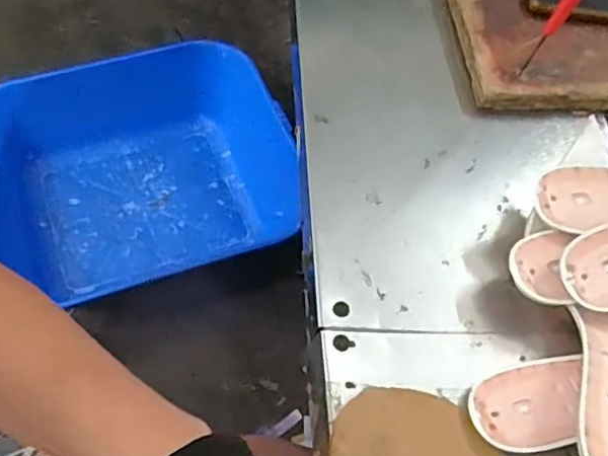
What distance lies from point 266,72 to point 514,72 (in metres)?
1.102

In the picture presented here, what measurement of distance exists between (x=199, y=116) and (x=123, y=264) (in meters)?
0.373

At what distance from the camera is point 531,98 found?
485mm

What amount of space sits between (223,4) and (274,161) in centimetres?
52.4

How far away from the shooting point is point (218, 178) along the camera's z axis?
1288mm

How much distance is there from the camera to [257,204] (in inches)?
49.39

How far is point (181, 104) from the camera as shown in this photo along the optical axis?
129.2 centimetres

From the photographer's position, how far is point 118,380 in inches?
9.91

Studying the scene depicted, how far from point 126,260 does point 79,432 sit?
982 mm

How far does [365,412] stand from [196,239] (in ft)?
2.978

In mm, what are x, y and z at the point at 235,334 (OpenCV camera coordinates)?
(-136, 199, 1111)

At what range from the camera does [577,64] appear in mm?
499

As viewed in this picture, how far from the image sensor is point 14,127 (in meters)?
1.203

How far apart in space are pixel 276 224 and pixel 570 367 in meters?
0.891

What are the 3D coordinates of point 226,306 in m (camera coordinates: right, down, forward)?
(-0.153, 0.147, 1.110)

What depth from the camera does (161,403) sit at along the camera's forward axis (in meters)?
0.255

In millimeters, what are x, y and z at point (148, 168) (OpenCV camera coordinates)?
(-348, -129, 1273)

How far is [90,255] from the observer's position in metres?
1.167
